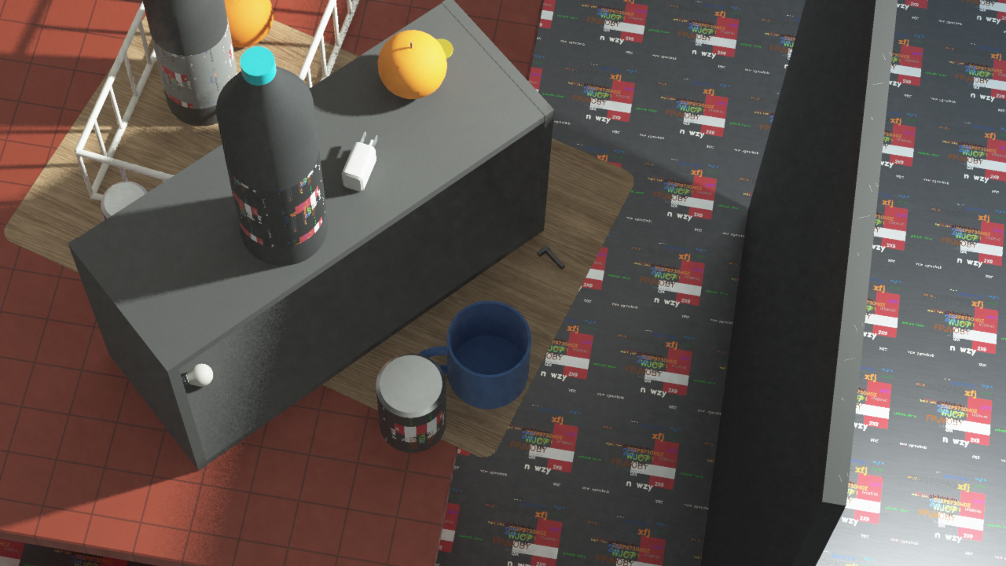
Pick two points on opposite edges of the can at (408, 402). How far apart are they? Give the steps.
Real size ≈ 7.2 cm
Edge pixels: (377, 402), (446, 402)
Size in the image = 446 − 377 = 69 px
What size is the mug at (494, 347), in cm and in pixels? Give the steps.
Real size ≈ 11.1 cm
Edge pixels: (453, 389), (524, 318)
Size in the image = √((524 − 453)² + (389 − 318)²) = 100 px
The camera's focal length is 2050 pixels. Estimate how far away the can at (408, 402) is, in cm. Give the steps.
Depth = focal length × real size / size in the image = 2050 × 7.2 / 69 = 213.9 cm
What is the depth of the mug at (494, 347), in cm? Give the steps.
Depth = focal length × real size / size in the image = 2050 × 11.1 / 100 = 227.6 cm
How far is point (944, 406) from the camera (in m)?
3.255
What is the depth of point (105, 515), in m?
2.209
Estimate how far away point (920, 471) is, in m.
3.206
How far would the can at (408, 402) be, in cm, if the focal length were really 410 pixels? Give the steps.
Depth = focal length × real size / size in the image = 410 × 7.2 / 69 = 42.8 cm
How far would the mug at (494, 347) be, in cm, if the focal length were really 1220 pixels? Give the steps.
Depth = focal length × real size / size in the image = 1220 × 11.1 / 100 = 135.4 cm
